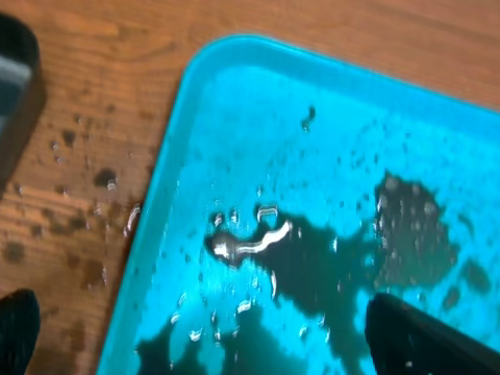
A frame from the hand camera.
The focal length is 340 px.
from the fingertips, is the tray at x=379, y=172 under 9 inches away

yes

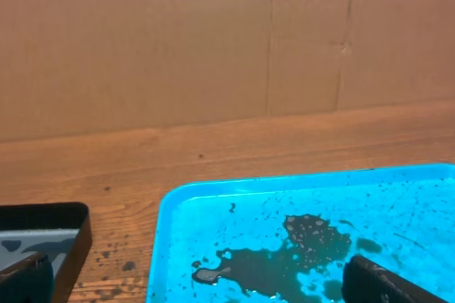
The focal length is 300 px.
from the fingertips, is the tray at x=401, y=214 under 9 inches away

no

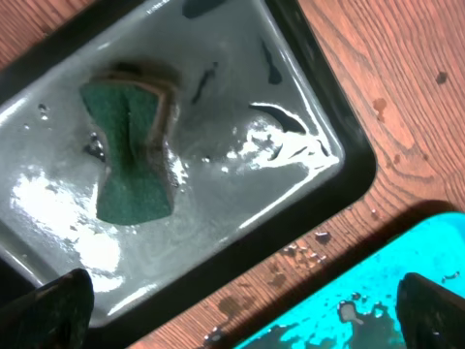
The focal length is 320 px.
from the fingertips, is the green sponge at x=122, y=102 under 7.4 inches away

yes

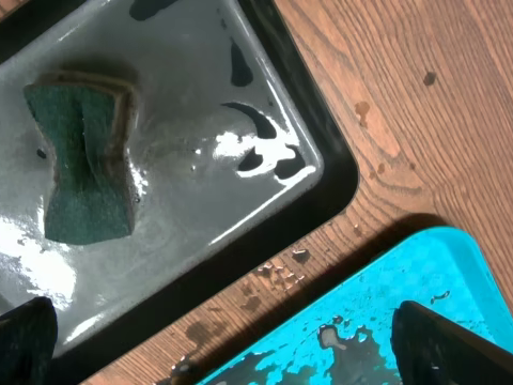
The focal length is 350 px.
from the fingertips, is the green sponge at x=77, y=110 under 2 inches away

no

